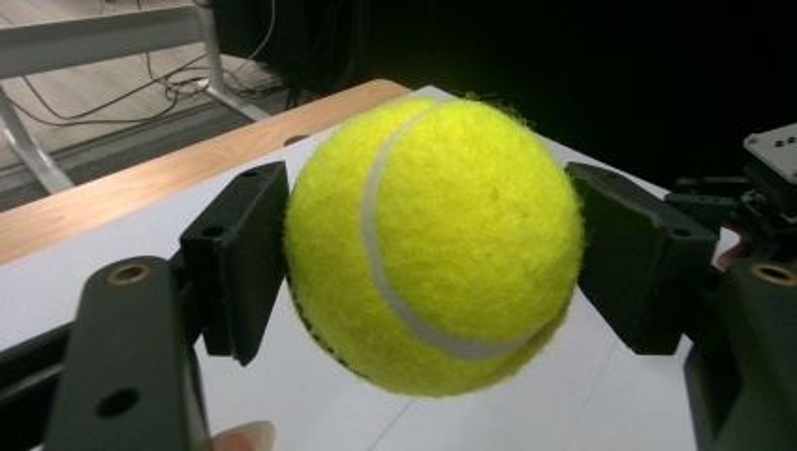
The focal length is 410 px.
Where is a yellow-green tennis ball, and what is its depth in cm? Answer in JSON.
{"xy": [433, 220], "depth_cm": 6.0}
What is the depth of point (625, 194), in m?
0.087
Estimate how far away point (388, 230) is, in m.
0.061
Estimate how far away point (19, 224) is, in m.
0.376
